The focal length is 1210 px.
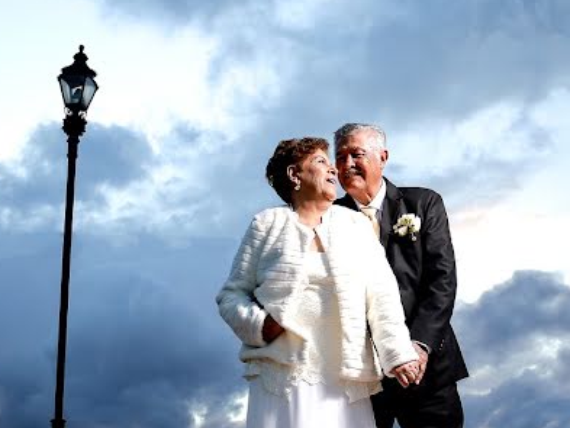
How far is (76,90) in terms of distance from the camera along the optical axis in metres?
15.4

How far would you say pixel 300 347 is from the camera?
626 cm

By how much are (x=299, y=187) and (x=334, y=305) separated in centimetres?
66

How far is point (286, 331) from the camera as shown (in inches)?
246

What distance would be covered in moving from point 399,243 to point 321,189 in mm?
897

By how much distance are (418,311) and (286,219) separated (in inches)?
41.1

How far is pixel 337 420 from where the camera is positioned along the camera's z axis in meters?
6.24

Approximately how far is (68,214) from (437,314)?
920 cm

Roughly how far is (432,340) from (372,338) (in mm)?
534

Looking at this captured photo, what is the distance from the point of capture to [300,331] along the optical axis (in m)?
6.19

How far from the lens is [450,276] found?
22.9ft

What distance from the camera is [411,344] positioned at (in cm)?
636

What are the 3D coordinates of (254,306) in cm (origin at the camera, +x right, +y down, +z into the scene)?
(-16, 48, 626)

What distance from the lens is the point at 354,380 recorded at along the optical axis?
6283 millimetres

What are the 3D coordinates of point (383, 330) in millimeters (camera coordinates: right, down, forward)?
(514, 604, 6269)

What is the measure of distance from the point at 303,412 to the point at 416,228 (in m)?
1.39

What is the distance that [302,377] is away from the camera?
20.4ft

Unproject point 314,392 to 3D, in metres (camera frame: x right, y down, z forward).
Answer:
(0.15, 0.92, 6.21)
